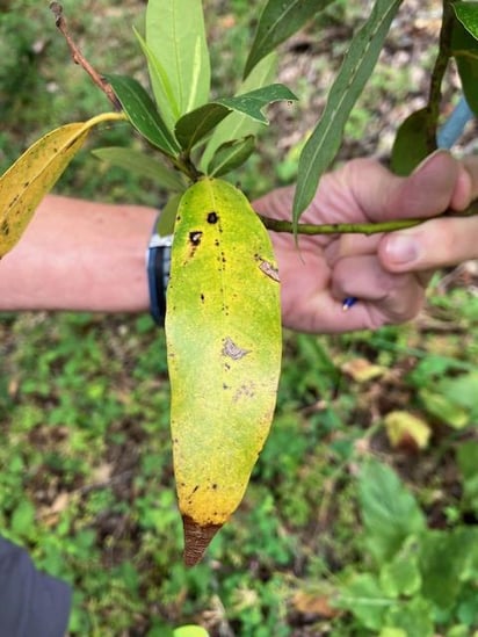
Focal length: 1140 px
Depth check: which is nearer the camera, the narrow green leaf at (224, 108) or the black wristwatch?
A) the black wristwatch
B) the narrow green leaf
B)
Could you tell me how far apart the narrow green leaf at (224, 108) and the black wristwatch at (158, 274) really are?
A) 11.3 cm
B) 36.2 cm
C) 20.2 cm
B)
